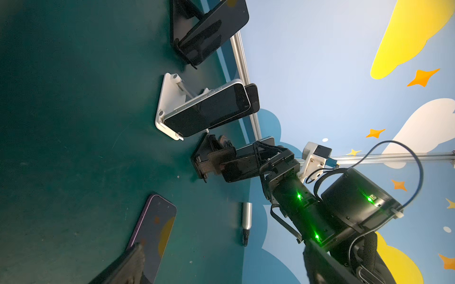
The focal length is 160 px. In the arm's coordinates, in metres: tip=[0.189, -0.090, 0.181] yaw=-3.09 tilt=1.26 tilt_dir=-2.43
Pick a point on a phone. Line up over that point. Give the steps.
Phone: at (212, 108)
Where the gripper would land: (60, 224)
Offset right in the image ≈ 0.133 m
Offset up in the image ≈ 0.152 m
Image right, in the arm's axes = (cos(yaw), sin(yaw)) = (cos(-3.09), sin(-3.09)) = (-0.999, -0.052)
Image up, in the arm's axes = (-sin(yaw), cos(yaw)) = (0.052, -0.999)
Move = offset right × image right + offset up × image up = 0.133 × (-0.999, -0.052) + 0.152 × (0.052, -0.999) = (-0.125, -0.159) m
Target = tip + move = (0.189, -0.090) + (-0.125, -0.159) = (0.064, -0.249) m
Distance to move = √((-0.125)² + (-0.159)²) = 0.202 m
Lined up before moving (within 0.02 m)? 0.202 ≥ 0.02, so no
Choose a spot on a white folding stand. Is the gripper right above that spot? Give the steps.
White folding stand: at (174, 90)
Where the gripper would land: (60, 224)
Offset right in the image ≈ 0.138 m
Offset up in the image ≈ 0.204 m
Image right, in the arm's axes = (cos(yaw), sin(yaw)) = (cos(-3.09), sin(-3.09)) = (-0.999, -0.052)
Image up, in the arm's axes = (-sin(yaw), cos(yaw)) = (0.052, -0.999)
Move = offset right × image right + offset up × image up = 0.138 × (-0.999, -0.052) + 0.204 × (0.052, -0.999) = (-0.127, -0.211) m
Target = tip + move = (0.189, -0.090) + (-0.127, -0.211) = (0.062, -0.301) m
Distance to move = √((-0.127)² + (-0.211)²) = 0.246 m
Lined up (within 0.02 m)? 0.246 ≥ 0.02, so no
